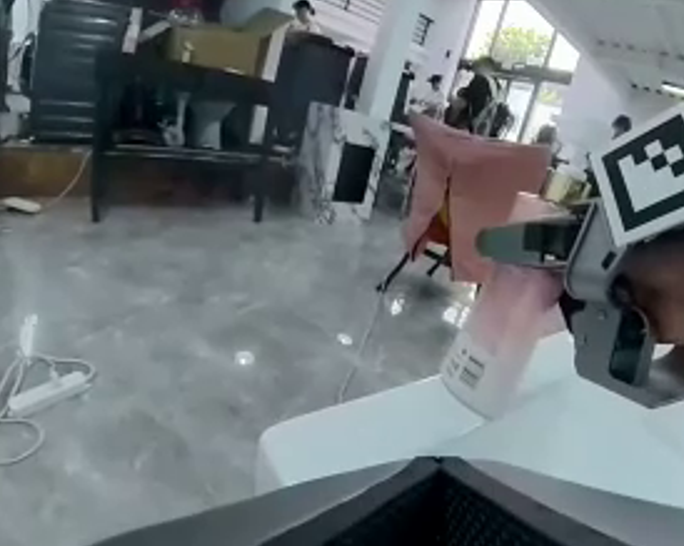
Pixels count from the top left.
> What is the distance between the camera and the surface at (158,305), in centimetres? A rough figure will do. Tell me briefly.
The surface at (158,305) is at a depth of 140 cm.
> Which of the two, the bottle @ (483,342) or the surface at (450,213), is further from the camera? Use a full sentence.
Comparing the surface at (450,213) and the bottle @ (483,342), the more distant object is the surface at (450,213).
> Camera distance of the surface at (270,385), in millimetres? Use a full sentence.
From where the picture was taken, the surface at (270,385) is about 1145 mm away.
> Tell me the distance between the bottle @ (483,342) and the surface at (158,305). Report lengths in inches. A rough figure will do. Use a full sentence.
The Euclidean distance from the bottle @ (483,342) to the surface at (158,305) measures 54 in.
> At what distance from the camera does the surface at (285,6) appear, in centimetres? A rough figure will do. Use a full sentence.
The estimated depth of the surface at (285,6) from the camera is 258 cm.
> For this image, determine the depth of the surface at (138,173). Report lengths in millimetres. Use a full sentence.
Along the camera's viewing axis, the surface at (138,173) is 2635 mm out.
